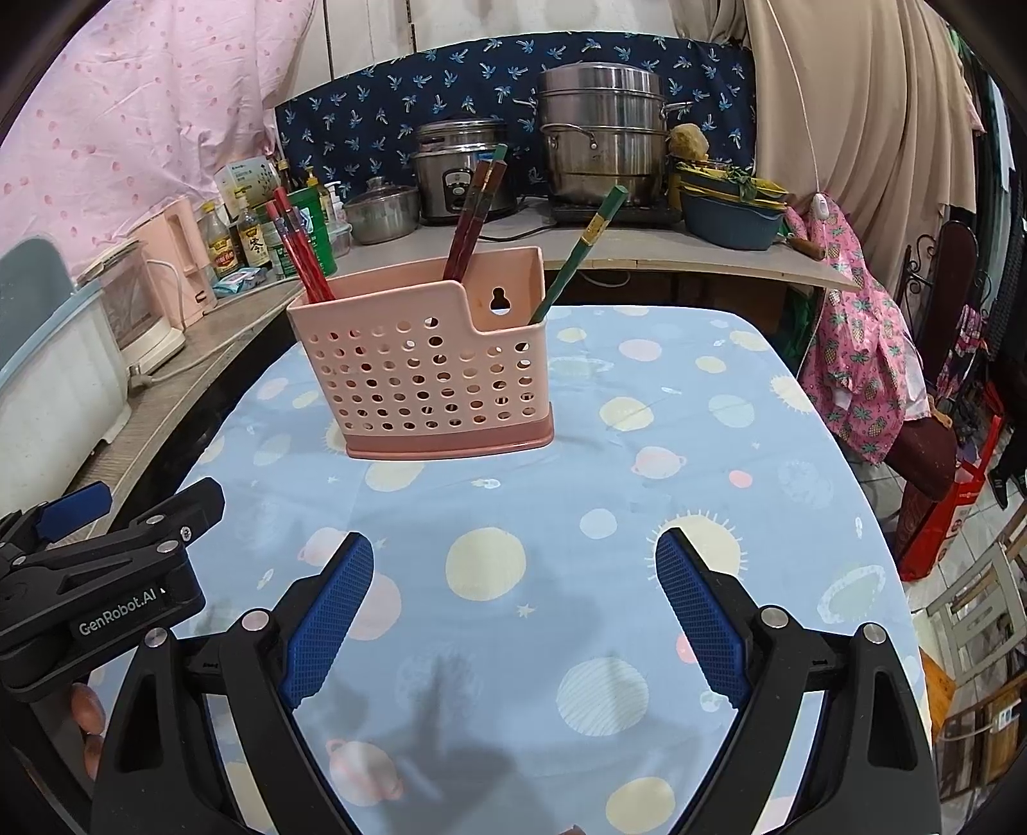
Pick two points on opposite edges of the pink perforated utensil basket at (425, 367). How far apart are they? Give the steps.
Physical span ≈ 15.9 cm
Opposite edges: (412, 261), (437, 458)
Span in pixels = √((437 − 412)² + (458 − 261)²) = 199 px
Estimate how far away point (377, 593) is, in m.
0.23
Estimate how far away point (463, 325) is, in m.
0.25
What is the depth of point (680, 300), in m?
0.73
